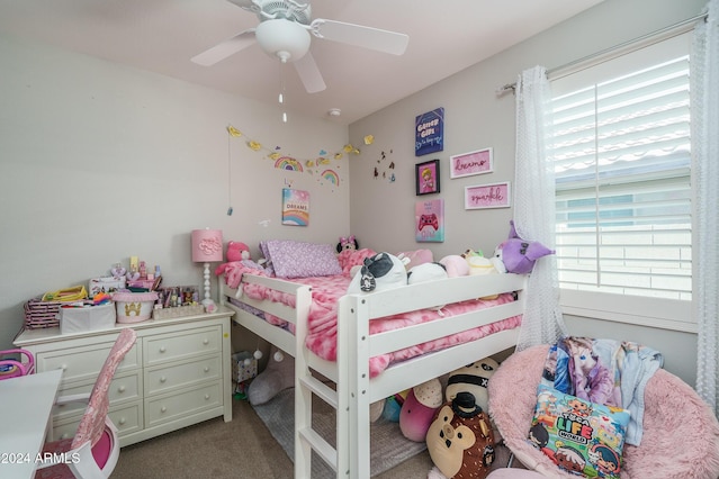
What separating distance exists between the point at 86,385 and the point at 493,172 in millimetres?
2790

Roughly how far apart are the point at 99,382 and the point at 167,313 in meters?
1.15

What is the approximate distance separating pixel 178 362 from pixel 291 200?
1.62 meters

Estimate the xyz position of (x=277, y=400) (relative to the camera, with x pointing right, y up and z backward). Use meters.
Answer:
(-0.63, -1.24, -2.45)

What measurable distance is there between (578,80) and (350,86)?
62.0 inches

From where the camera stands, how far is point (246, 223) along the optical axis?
282cm

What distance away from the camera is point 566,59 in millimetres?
1858

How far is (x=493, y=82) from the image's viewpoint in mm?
2201

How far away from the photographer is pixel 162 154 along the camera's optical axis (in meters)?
2.43

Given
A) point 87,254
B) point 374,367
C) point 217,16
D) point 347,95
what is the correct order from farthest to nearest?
point 347,95, point 87,254, point 217,16, point 374,367

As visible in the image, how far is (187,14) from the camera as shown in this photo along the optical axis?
1760 millimetres

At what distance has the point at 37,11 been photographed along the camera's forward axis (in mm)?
1752

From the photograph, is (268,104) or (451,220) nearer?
(451,220)

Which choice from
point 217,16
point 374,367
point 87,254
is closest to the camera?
point 374,367

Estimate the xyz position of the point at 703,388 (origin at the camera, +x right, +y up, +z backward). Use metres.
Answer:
(1.47, -0.64, -1.37)

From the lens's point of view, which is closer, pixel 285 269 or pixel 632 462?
pixel 632 462

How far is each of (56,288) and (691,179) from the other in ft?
11.7

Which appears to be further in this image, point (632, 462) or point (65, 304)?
point (65, 304)

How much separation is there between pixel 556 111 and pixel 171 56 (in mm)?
2525

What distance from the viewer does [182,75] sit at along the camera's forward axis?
2447 mm

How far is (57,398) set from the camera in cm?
134

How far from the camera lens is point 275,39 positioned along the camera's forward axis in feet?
4.39

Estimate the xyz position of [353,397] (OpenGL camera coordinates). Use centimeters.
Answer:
(-2, -58, -117)
